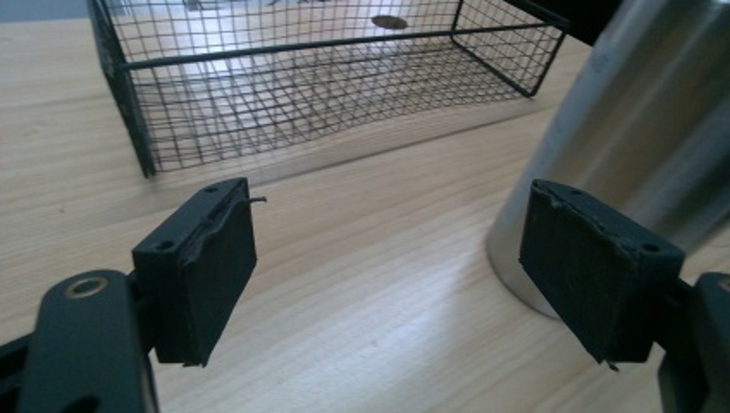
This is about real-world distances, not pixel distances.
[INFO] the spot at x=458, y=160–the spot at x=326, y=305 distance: 164 mm.
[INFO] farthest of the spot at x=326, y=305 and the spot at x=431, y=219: The spot at x=431, y=219.
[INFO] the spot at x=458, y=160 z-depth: 299 mm.
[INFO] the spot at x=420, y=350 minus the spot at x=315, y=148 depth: -100 mm.
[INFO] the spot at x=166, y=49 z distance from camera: 375 mm.
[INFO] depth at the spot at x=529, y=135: 337 mm.
